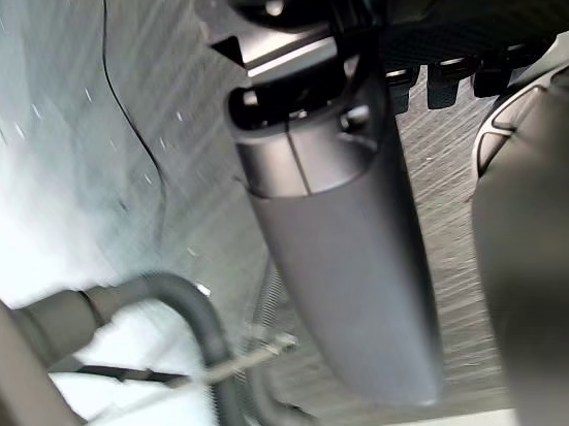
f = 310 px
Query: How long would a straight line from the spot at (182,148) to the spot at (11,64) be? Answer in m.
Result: 0.623
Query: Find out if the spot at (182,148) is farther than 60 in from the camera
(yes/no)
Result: no
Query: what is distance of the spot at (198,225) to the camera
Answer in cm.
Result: 82.1
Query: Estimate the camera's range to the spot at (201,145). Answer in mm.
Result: 739
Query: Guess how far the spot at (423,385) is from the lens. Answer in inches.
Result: 2.7
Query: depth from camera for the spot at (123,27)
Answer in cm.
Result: 72.4
